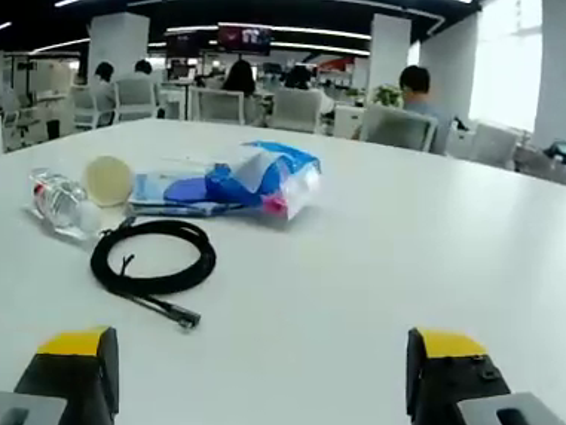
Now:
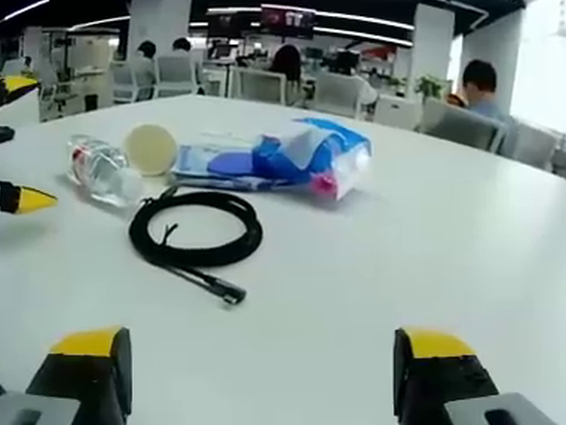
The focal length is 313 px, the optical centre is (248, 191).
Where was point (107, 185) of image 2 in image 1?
[68, 218]
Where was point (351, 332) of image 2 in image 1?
[303, 347]
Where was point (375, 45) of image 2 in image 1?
[332, 57]
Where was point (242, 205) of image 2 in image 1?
[195, 231]
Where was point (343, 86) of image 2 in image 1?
[301, 100]
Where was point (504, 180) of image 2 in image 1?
[465, 183]
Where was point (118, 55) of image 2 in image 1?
[78, 79]
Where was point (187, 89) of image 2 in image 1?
[148, 112]
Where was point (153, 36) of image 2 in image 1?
[112, 58]
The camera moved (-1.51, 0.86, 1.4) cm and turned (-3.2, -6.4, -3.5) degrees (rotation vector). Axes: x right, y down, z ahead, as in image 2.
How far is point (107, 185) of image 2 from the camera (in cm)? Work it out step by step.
In image 1: (68, 218)
Lens distortion: too large to triangulate
Depth ≈ 33.9 cm
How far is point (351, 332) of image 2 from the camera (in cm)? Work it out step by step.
In image 1: (303, 347)
Lens distortion: too large to triangulate
Depth ≈ 19.3 cm
